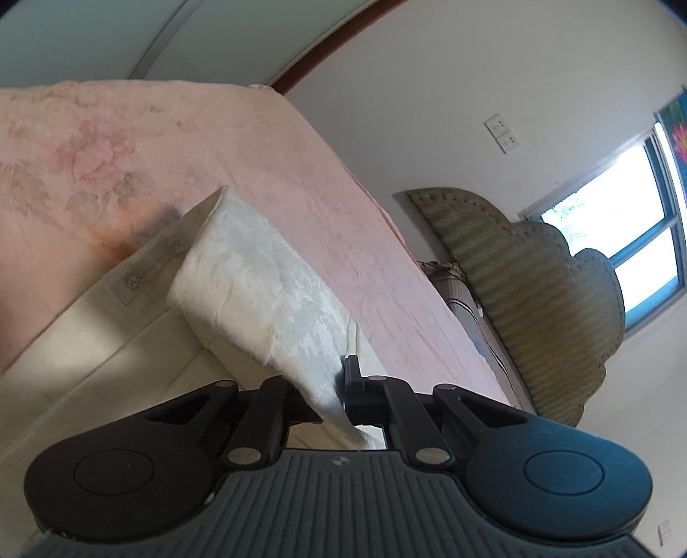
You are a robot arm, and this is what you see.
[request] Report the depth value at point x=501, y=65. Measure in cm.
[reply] Estimated at 111.5 cm.
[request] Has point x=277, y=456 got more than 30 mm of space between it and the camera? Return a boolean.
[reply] true
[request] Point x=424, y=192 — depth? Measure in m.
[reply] The depth is 1.434 m.
